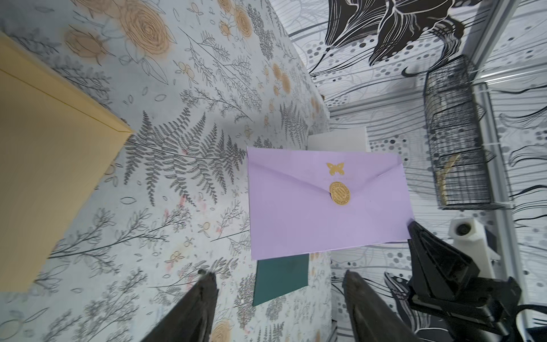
Prompt: Sideways distance, fingertips to the purple envelope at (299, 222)?
Response: 2.4 cm to the right, approximately.

Prompt: How much farther forward along the gripper's axis is the purple envelope than the fingertips?
Response: That'd be 10.0 cm.

Prompt: In this image, how far are the gripper's fingertips from the round gold sticker?
Response: Close to 16.1 cm.

